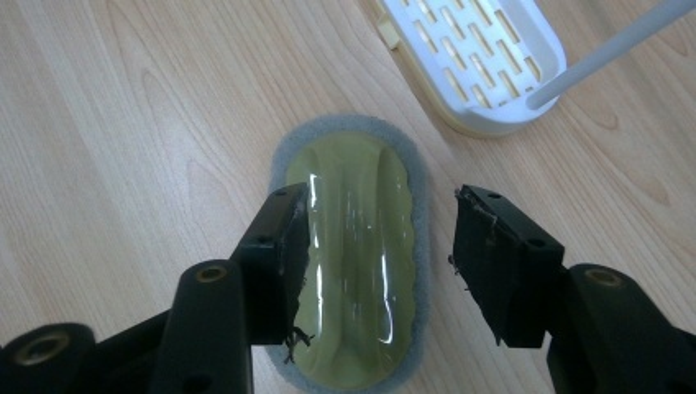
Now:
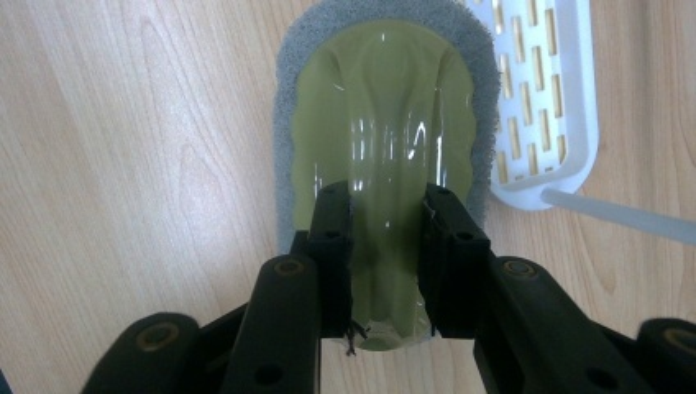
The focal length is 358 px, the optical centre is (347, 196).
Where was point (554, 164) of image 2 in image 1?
[532, 84]
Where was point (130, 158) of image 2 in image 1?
[144, 184]
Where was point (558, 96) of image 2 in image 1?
[508, 25]
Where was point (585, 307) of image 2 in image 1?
[645, 227]
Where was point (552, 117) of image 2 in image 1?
[510, 44]
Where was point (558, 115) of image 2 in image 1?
[516, 41]
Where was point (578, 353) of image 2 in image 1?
on the gripper
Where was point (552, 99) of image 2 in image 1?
[503, 29]
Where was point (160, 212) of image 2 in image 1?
[176, 227]
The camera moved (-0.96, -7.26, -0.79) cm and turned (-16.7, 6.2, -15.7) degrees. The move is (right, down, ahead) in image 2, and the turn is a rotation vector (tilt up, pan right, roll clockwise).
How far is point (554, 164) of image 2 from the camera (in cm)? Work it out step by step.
Same point in image 1: (532, 84)
Lens distortion: small
Corrected for the turn = (532, 84) rotated by (16.7, -6.2, 15.7) degrees = (543, 23)
Shift in y = 23 - 164 = -141 px
Pixels from centre = 23 - 196 = -173 px
Depth = (focal length · move down - pixels from centre · move ahead) / shift = (358 · (-7.26) - (-173) · (-0.79)) / (-141) = (-2599.08 - 136.67) / (-141) = -2735.75 / (-141) = 19.4 cm
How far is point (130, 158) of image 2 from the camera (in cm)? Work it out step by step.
Same point in image 1: (144, 184)
Lens distortion: small
Corrected for the turn = (144, 184) rotated by (16.7, -6.2, 15.7) degrees = (98, 0)
Shift in y = 0 - 158 = -158 px
Pixels from centre = 0 - 196 = -196 px
Depth = (focal length · move down - pixels from centre · move ahead) / shift = (358 · (-7.26) - (-196) · (-0.79)) / (-158) = (-2599.08 - 154.84) / (-158) = -2753.92 / (-158) = 17.4 cm
